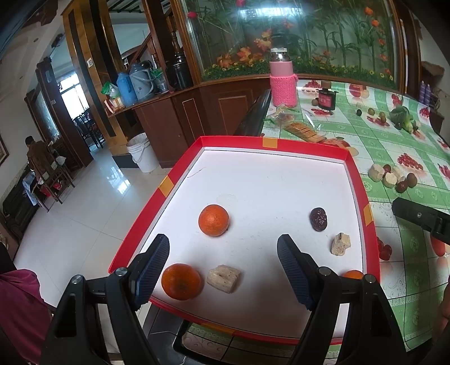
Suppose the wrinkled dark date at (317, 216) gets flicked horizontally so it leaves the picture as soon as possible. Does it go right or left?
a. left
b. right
b

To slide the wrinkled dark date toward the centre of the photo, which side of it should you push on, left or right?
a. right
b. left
a

